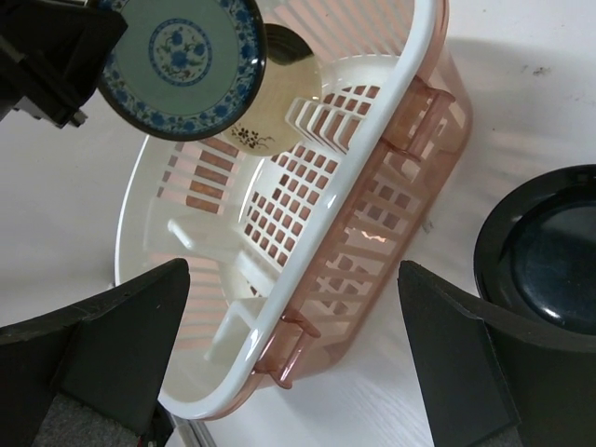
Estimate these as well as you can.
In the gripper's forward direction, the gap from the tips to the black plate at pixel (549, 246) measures 0.087 m.
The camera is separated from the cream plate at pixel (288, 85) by 0.451 m.
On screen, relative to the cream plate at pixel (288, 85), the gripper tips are lower.
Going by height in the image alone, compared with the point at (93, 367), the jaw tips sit higher.
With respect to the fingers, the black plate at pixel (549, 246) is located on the right.
